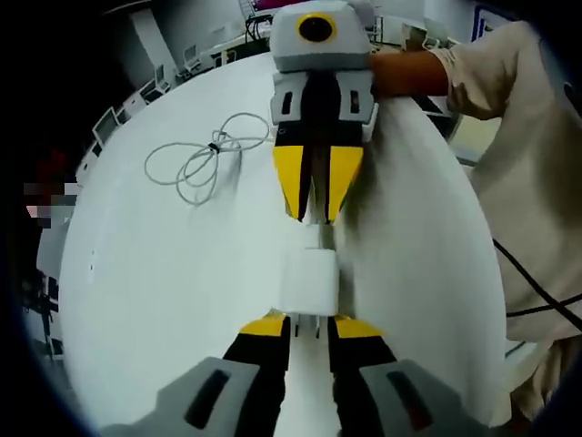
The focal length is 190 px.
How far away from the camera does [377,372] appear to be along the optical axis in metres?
0.05

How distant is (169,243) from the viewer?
0.575 ft

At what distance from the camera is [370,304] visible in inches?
5.02

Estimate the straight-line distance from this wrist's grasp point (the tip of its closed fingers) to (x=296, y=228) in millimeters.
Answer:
61

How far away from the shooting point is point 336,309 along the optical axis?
9.9cm

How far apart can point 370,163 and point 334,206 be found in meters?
0.09

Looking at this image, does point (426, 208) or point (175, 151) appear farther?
point (175, 151)

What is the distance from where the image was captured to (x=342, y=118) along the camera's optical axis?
122mm

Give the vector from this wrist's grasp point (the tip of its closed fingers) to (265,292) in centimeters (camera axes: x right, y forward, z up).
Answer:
(-2.9, 1.8, -0.3)

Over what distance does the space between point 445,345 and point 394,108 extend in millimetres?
288

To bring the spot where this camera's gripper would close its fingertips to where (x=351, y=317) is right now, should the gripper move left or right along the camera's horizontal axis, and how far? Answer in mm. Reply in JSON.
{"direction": "right", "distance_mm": 36}

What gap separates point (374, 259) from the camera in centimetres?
14.1

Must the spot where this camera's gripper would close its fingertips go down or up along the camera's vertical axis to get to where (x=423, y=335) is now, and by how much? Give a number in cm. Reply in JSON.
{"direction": "down", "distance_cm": 3.4}

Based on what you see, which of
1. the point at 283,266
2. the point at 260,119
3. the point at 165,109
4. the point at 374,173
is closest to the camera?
the point at 283,266

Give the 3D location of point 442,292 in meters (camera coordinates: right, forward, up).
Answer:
(0.111, 0.120, -0.055)

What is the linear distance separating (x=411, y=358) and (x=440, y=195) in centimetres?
15.0

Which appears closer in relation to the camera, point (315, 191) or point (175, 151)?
point (315, 191)

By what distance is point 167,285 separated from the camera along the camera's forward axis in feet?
0.51

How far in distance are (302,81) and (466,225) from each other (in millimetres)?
195

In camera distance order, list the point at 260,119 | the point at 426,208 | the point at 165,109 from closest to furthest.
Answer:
the point at 426,208 → the point at 260,119 → the point at 165,109

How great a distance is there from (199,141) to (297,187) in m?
0.23

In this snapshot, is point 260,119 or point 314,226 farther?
point 260,119

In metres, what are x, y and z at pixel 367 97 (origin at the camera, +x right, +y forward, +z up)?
(0.047, 0.116, 0.095)

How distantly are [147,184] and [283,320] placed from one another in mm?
306

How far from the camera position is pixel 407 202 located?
156 mm

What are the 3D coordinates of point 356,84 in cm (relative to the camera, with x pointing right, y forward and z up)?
(4.0, 11.6, 10.9)

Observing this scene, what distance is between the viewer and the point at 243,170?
7.87 inches
